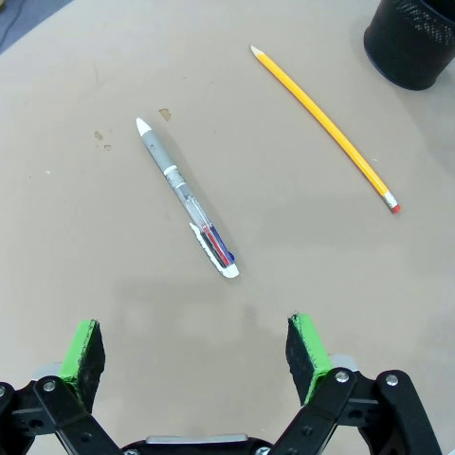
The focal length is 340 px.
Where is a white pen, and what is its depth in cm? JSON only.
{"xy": [186, 196], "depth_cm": 25.4}
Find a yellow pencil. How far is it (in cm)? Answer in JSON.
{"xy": [323, 118], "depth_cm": 24.3}
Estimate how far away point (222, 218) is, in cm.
25.1
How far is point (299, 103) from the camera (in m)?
0.252
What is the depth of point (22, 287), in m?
0.270
